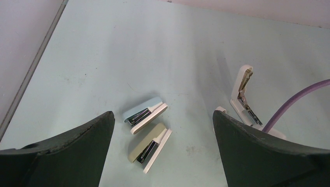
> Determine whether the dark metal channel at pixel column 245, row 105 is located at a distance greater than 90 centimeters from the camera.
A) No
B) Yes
A
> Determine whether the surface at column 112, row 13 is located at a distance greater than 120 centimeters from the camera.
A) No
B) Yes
A
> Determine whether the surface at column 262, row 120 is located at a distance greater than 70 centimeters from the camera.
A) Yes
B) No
B
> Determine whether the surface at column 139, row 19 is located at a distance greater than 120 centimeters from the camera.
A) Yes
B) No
B
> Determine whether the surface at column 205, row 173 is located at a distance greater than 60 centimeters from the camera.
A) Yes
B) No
B
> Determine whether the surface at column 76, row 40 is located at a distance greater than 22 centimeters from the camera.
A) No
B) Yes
B
